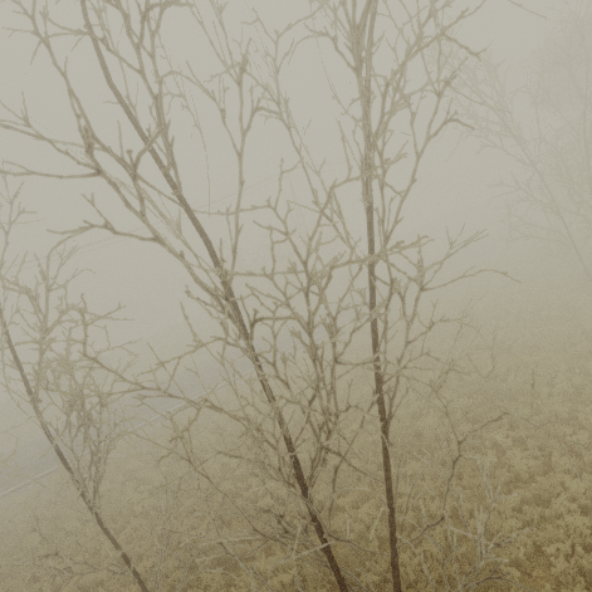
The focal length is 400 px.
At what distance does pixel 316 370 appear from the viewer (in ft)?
14.5

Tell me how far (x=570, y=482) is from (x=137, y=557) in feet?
36.6

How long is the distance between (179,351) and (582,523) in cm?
3153

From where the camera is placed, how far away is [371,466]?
10803 millimetres

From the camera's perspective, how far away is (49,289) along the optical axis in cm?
757

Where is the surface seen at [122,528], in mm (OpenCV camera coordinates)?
(-5520, 7466, 12545)

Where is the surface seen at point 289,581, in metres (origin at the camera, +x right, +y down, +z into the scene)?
(-0.13, 5.91, 7.83)

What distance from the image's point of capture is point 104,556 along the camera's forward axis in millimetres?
11234

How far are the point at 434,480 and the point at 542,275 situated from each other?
17.2 meters

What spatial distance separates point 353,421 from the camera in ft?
44.2

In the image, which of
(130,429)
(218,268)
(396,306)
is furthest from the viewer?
(396,306)

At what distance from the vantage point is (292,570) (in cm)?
803

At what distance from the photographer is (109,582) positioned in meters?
9.48

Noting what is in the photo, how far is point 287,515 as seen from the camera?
32.3ft

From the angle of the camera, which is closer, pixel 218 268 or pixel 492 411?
pixel 218 268

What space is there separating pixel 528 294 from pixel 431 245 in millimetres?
26566

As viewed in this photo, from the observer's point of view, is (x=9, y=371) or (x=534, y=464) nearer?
(x=534, y=464)

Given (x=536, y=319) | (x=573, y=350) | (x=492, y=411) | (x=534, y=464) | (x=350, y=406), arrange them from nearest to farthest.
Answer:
(x=350, y=406), (x=534, y=464), (x=492, y=411), (x=573, y=350), (x=536, y=319)

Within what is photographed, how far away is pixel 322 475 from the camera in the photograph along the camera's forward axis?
446 inches

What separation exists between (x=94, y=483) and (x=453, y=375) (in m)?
11.7

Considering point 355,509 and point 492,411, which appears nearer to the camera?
point 355,509
